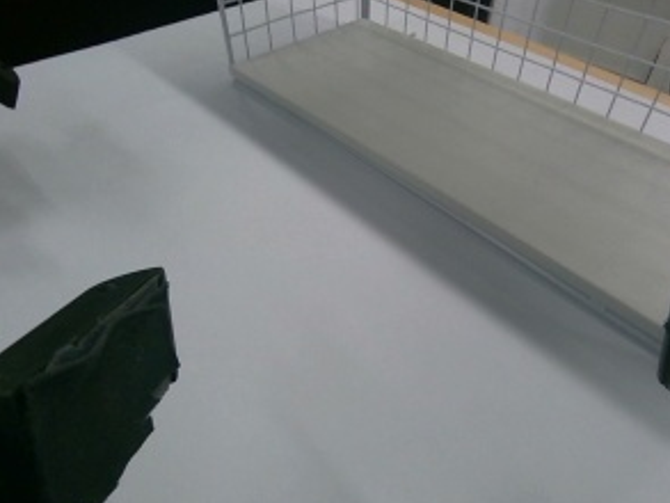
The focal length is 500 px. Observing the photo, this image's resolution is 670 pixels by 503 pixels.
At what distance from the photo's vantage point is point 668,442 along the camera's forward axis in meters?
0.197

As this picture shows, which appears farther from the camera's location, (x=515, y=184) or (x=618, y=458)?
(x=515, y=184)

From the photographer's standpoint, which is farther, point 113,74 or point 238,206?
point 113,74

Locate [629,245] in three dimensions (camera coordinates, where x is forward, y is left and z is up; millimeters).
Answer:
(254, -158, 3)

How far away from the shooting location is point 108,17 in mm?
1018

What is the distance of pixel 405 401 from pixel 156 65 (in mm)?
379

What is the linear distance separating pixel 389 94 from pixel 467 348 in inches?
8.50

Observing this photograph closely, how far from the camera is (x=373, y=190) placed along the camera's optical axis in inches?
12.58

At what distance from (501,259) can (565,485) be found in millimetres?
122

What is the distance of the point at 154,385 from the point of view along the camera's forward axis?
0.082m

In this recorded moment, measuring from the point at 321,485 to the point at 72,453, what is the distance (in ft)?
0.499

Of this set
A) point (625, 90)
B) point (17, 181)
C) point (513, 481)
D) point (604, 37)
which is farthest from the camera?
point (604, 37)

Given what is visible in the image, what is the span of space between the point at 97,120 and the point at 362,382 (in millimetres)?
301

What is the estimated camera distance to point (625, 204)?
0.277 m

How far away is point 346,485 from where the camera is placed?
19.7cm

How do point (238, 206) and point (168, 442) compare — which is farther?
point (238, 206)

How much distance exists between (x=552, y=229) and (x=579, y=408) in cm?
9.8

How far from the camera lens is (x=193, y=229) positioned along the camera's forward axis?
30.3cm

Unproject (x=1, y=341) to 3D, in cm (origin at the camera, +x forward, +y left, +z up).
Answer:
(25.5, 16.3, -4.4)

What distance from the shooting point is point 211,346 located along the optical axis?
9.69 inches

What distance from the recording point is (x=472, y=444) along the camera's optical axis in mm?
203

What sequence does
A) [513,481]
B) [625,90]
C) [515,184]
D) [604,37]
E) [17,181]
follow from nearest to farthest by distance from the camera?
[513,481]
[515,184]
[17,181]
[625,90]
[604,37]

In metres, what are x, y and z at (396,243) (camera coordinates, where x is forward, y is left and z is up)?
(0.287, -0.036, 0.005)
